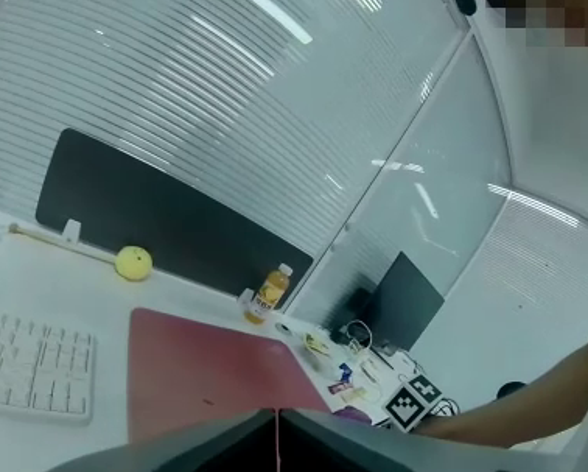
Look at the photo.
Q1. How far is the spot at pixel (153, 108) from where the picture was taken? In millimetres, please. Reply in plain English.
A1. The camera sees the spot at pixel (153, 108) at a depth of 479 mm.

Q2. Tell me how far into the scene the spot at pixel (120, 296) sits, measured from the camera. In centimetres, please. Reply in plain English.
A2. The spot at pixel (120, 296) is at a depth of 39.3 cm.

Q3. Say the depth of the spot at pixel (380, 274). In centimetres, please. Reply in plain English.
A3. The distance between the lens and the spot at pixel (380, 274) is 106.3 cm.

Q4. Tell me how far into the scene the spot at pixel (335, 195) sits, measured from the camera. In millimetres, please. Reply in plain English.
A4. The estimated depth of the spot at pixel (335, 195) from the camera is 800 mm.

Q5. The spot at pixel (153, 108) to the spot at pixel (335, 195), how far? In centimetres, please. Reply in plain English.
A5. Measured point to point, the spot at pixel (153, 108) and the spot at pixel (335, 195) are 57.6 cm apart.

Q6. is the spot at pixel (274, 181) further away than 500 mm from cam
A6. Yes

